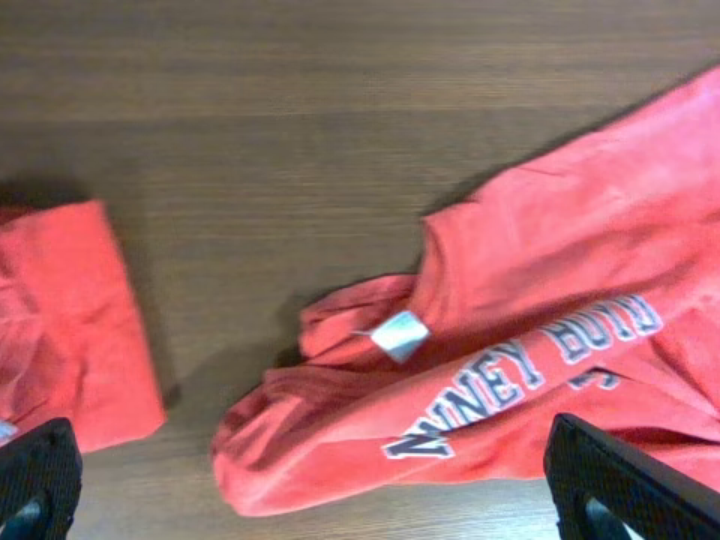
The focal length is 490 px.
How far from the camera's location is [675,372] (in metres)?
0.409

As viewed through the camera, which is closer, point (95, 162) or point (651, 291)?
point (95, 162)

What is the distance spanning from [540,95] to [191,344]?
14.48 inches

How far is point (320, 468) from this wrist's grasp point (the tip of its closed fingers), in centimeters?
26.8

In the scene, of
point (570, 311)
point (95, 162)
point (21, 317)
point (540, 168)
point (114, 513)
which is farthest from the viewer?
point (540, 168)

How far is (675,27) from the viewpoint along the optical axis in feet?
1.576

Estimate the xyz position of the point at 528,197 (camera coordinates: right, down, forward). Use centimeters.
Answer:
(14.1, -6.1, 42.4)

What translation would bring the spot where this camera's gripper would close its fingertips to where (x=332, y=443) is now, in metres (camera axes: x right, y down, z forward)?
(-0.011, 0.089, 0.249)

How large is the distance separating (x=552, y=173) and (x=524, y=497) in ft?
0.876

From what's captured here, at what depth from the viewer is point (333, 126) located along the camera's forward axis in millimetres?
407

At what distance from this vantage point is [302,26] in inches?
16.30

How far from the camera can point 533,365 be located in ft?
1.169

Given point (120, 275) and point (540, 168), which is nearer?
point (120, 275)

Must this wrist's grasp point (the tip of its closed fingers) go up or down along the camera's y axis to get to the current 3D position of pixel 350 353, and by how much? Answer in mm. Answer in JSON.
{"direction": "down", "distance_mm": 28}

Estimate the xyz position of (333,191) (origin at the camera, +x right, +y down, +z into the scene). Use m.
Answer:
(-0.022, -0.065, 0.400)

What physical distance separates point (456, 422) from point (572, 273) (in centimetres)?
16.9

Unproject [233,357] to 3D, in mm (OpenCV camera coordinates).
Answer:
(-98, 68, 369)

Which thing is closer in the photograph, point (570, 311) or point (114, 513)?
point (114, 513)

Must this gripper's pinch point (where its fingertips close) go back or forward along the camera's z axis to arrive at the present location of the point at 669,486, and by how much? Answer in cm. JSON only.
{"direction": "back", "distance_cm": 2.6}

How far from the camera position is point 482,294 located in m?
0.404

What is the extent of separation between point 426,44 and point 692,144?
259 mm

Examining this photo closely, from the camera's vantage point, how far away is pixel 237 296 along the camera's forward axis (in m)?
0.376

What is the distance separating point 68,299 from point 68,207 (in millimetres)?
63

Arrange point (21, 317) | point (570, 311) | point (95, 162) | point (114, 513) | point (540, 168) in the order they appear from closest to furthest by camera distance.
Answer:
point (21, 317) → point (114, 513) → point (95, 162) → point (570, 311) → point (540, 168)

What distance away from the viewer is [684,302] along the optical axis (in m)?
0.403

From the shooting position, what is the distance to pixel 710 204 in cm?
46.0

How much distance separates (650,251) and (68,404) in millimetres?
478
